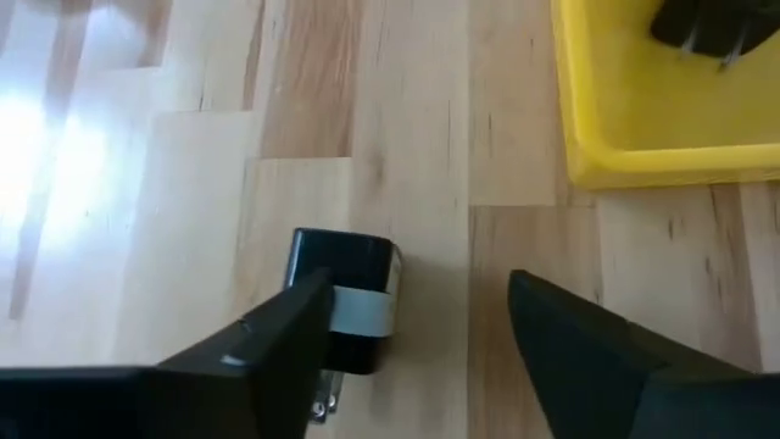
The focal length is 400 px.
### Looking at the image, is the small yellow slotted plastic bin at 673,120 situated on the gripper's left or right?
right

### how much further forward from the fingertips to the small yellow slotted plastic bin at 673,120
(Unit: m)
0.05 metres

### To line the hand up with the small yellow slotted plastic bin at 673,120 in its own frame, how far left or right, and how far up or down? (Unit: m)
0.09 metres right, 0.04 metres up

